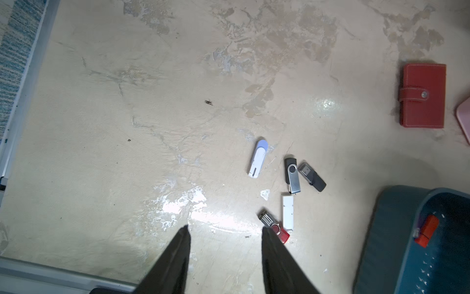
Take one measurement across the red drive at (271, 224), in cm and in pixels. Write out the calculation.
True size ≈ 6.0 cm
Opposite edges: (260, 213), (287, 240)
Size in the image = √((287 - 260)² + (240 - 213)²) = 38 px
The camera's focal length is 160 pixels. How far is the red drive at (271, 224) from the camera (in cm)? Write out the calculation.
Depth = focal length × true size / size in the image = 160 × 6.0 / 38 = 25.3 cm
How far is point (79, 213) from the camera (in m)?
0.242
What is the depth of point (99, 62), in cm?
24.6
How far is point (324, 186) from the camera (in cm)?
28.1
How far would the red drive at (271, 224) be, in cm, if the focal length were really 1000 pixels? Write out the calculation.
Depth = focal length × true size / size in the image = 1000 × 6.0 / 38 = 157.9 cm
